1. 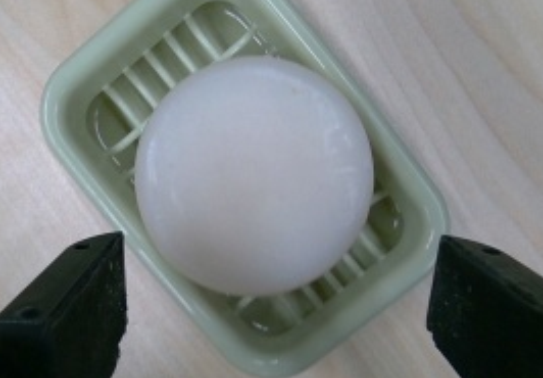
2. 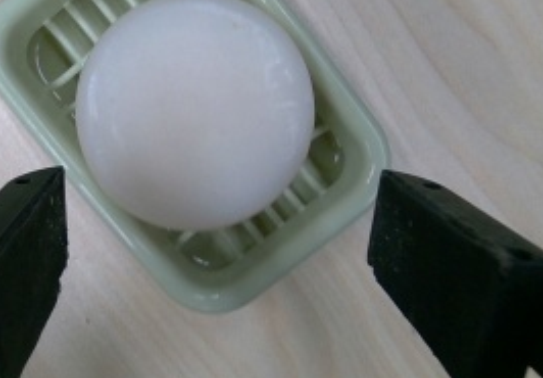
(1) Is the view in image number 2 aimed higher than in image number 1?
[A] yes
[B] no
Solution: [B]
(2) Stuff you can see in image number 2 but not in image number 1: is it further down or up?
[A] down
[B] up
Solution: [A]
